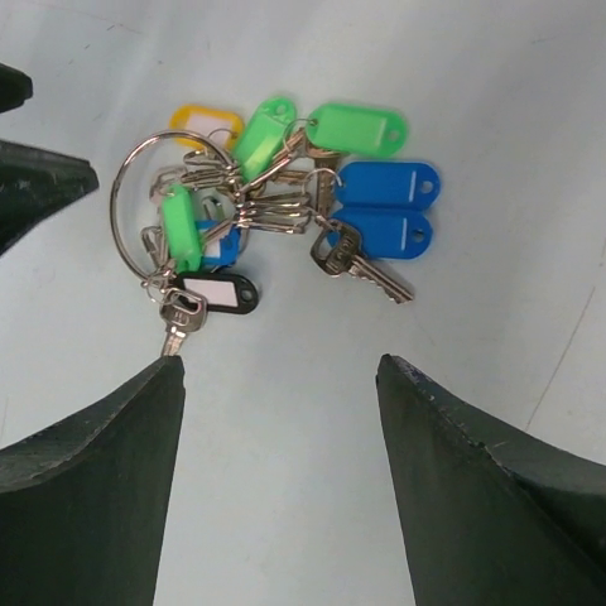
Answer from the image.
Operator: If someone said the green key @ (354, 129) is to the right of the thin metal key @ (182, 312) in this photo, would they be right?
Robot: Yes
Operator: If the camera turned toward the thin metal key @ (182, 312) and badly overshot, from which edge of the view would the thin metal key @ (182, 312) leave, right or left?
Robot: Right
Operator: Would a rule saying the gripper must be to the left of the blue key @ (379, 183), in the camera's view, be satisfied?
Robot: Yes
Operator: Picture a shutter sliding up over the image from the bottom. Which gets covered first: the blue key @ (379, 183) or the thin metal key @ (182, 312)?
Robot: The thin metal key
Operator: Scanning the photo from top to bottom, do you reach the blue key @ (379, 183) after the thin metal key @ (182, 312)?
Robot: No
